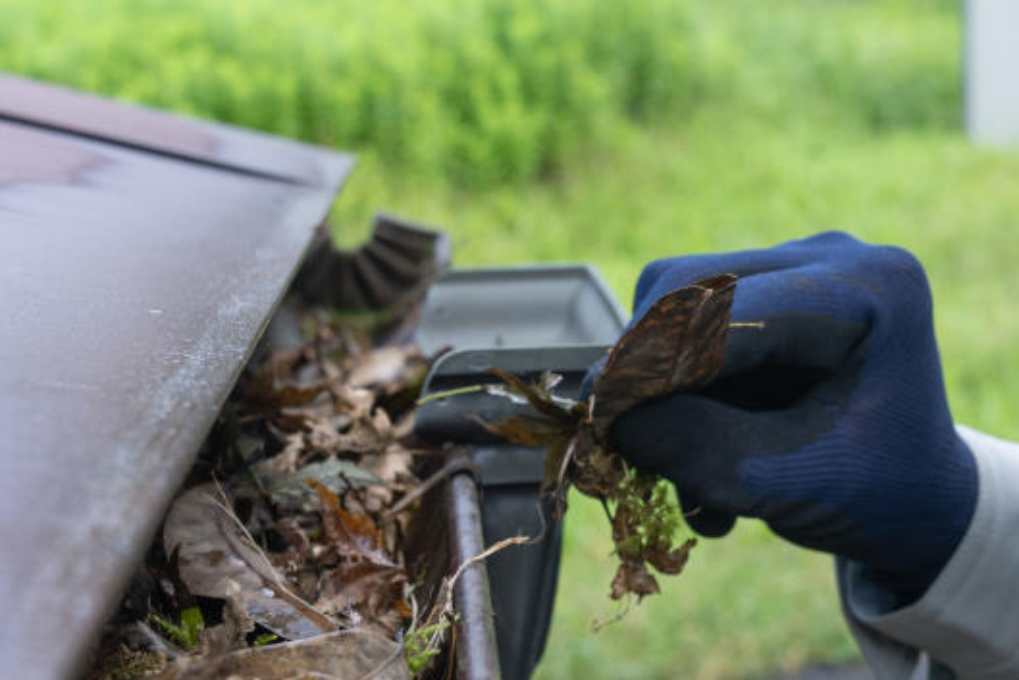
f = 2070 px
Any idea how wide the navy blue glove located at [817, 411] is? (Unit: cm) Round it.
About 10 cm.
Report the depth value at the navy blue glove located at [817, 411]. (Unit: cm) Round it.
70 cm.
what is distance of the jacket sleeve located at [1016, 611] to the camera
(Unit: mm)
The depth is 773 mm.
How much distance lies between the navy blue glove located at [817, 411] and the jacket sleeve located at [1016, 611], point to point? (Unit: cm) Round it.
It comes to 13 cm.
